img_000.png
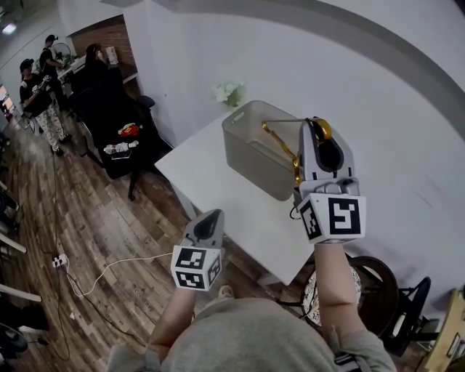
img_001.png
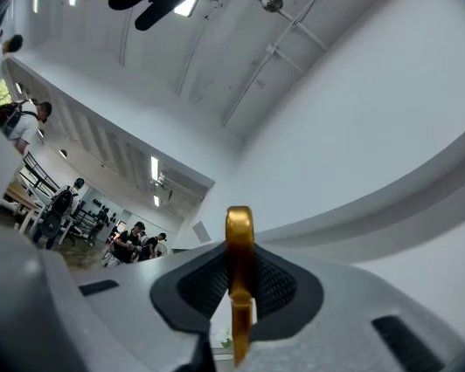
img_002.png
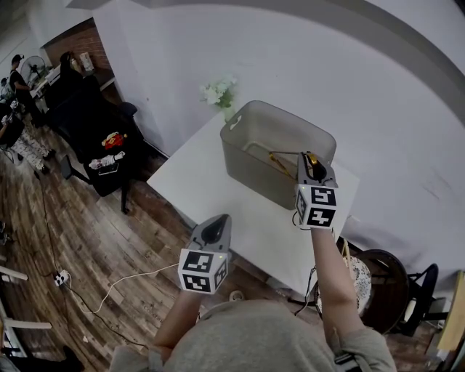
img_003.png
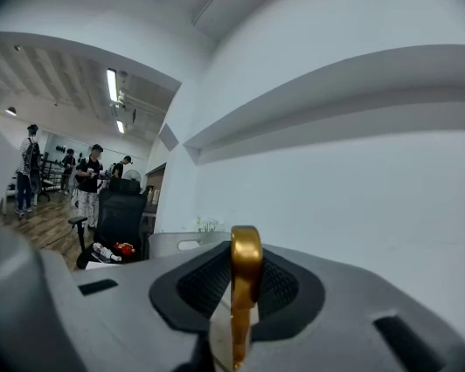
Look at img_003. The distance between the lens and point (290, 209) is 0.43 metres.
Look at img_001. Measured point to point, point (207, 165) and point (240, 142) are 0.81 metres apart.
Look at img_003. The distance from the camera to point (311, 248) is 0.35 metres.
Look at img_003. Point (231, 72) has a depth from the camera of 0.65 metres.
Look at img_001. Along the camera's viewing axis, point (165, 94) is 1.78 metres out.
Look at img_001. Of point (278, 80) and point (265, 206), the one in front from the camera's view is point (265, 206).
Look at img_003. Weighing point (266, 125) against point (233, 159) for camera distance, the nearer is point (266, 125).
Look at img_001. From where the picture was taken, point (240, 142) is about 2.10 metres away.
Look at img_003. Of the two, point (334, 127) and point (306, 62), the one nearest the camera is point (306, 62).
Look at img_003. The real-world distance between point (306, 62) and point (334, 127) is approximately 0.23 metres.
